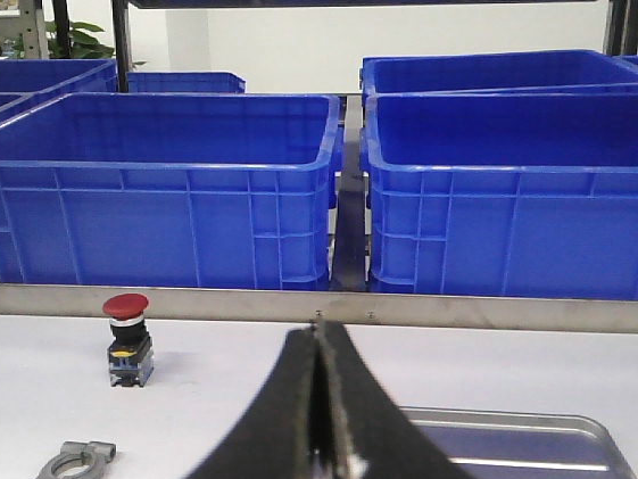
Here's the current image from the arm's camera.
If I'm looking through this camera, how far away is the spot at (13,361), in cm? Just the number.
54.7
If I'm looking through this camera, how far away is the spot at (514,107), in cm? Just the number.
80.0
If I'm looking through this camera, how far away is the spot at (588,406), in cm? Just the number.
47.8
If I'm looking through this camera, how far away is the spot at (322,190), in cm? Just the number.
57.8
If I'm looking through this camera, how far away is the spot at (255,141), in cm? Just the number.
85.3
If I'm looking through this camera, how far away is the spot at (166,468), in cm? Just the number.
41.0
